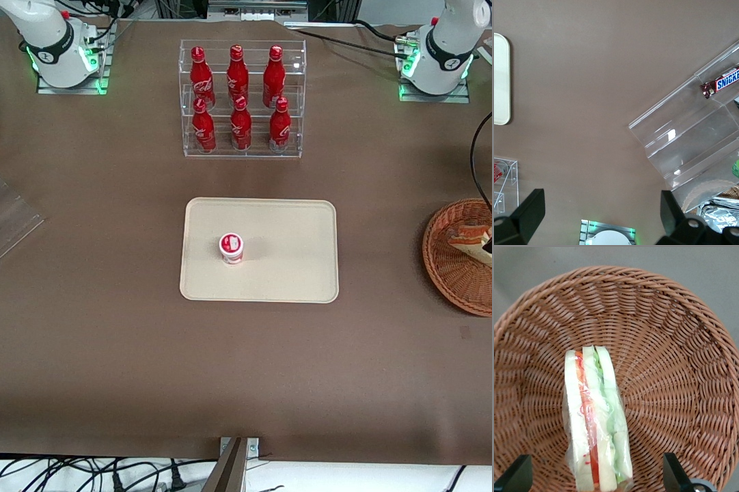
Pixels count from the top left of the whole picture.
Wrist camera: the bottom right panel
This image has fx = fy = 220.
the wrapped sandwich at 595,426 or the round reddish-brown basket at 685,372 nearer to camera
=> wrapped sandwich
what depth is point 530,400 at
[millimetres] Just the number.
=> 274
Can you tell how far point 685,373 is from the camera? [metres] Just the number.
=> 0.273
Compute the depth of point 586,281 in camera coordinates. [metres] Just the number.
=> 0.232
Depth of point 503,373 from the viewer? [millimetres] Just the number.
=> 251
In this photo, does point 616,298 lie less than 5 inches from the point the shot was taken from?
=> No
